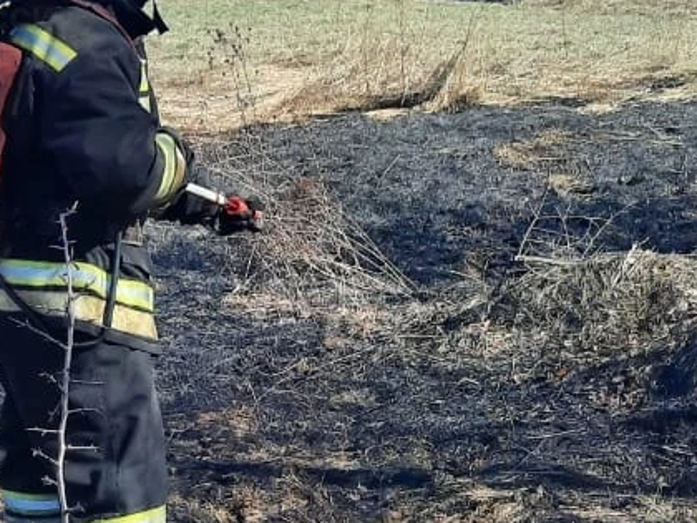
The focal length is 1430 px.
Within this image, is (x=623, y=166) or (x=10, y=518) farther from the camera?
(x=623, y=166)

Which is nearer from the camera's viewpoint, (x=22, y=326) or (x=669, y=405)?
(x=22, y=326)

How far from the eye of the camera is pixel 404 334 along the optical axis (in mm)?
5949

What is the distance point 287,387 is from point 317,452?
27.6 inches

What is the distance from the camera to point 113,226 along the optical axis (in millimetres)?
3173

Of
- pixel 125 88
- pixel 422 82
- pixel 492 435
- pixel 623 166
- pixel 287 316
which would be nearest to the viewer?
pixel 125 88

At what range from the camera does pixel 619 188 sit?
8.18 meters

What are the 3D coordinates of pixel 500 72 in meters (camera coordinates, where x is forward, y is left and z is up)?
(14.50, -1.53, 1.91)

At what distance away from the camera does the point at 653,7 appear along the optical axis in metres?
28.9

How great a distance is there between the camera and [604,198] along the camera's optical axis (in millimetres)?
7951

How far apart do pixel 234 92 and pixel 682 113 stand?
15.4 ft

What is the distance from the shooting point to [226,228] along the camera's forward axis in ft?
11.7

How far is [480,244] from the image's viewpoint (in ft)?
23.5

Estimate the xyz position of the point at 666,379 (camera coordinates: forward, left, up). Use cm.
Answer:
(510, -113, -42)

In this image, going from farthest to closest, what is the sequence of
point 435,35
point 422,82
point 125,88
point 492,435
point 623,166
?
point 435,35, point 422,82, point 623,166, point 492,435, point 125,88

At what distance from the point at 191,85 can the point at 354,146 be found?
5.33 metres

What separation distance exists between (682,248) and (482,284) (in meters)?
1.03

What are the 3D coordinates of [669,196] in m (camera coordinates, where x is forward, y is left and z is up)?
(7.80, -1.74, 0.35)

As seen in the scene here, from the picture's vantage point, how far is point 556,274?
595 centimetres

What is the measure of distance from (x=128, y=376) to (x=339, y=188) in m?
5.41

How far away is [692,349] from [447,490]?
125 cm

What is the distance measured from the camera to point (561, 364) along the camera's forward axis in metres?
5.40

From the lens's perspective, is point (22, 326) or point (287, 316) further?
point (287, 316)
